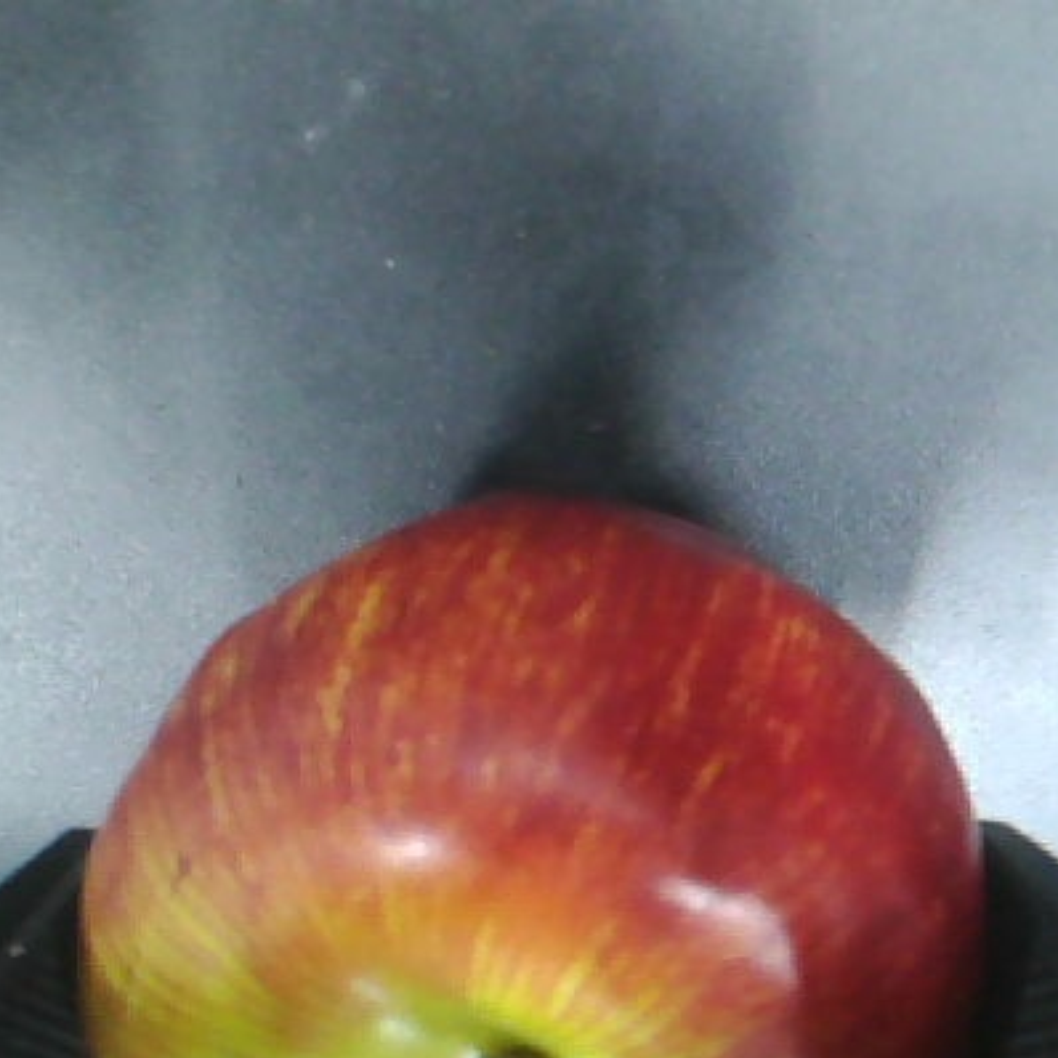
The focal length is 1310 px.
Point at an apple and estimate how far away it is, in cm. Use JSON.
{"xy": [535, 875], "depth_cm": 8.0}
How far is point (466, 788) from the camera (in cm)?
8.1
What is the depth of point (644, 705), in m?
0.083
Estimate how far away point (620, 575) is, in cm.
9.0
